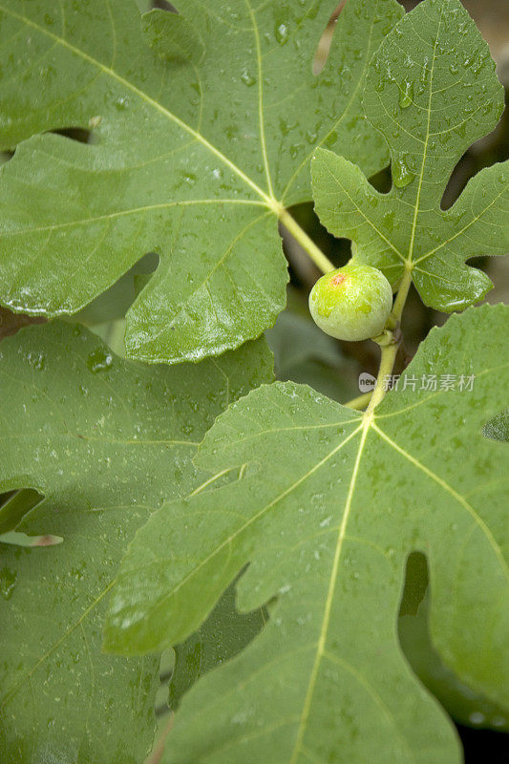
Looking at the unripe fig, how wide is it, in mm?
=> To grasp the unripe fig, the gripper must open about 28 mm.
